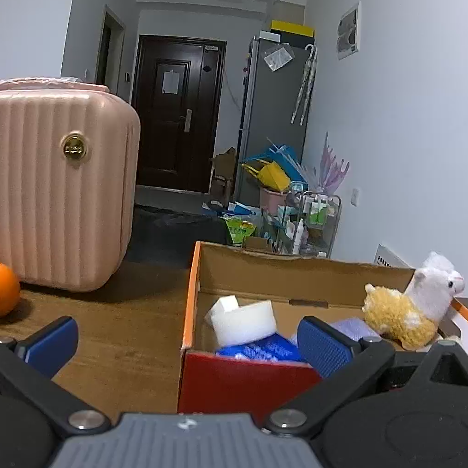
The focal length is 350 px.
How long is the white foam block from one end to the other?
56 mm

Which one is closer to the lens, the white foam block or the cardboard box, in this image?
the cardboard box

